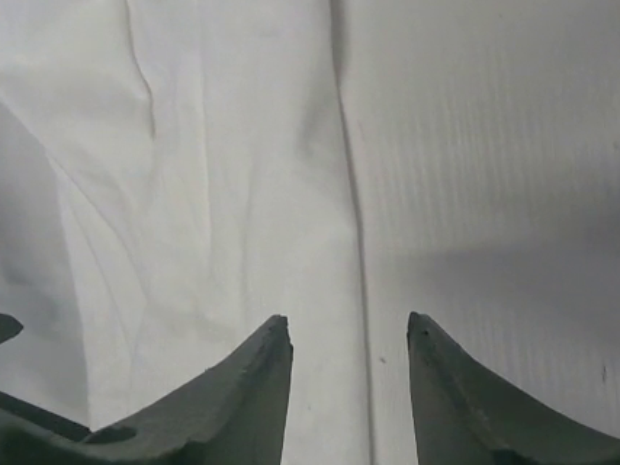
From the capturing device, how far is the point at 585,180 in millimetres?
141

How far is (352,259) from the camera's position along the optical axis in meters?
0.20

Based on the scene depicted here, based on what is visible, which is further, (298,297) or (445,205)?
(298,297)

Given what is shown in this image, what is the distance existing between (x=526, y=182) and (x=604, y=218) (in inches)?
0.90

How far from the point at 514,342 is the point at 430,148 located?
0.06 meters

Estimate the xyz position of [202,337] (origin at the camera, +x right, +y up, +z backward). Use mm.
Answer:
(-50, -49, -267)

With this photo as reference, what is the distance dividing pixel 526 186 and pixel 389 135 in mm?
48

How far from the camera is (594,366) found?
0.15 meters

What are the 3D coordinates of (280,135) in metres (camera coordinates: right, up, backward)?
(-0.010, 0.035, -0.209)

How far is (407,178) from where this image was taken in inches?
7.09

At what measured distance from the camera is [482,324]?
17.2 cm

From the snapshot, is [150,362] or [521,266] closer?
[521,266]

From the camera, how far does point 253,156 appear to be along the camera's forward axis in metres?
0.22

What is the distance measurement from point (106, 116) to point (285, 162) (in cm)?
11.9

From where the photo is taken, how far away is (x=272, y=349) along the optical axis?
0.375 ft

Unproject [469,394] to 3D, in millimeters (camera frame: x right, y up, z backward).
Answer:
(26, -26, -88)

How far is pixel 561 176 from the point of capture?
145 mm

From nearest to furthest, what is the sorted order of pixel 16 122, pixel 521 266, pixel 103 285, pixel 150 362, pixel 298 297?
pixel 521 266, pixel 298 297, pixel 150 362, pixel 103 285, pixel 16 122

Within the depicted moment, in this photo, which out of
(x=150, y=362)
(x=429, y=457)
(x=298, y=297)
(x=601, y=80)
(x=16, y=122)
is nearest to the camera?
(x=429, y=457)

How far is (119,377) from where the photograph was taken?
0.33 m

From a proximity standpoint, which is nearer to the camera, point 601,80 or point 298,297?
point 601,80

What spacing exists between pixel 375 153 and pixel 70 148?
190 millimetres

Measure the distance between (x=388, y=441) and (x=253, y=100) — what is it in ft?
0.45
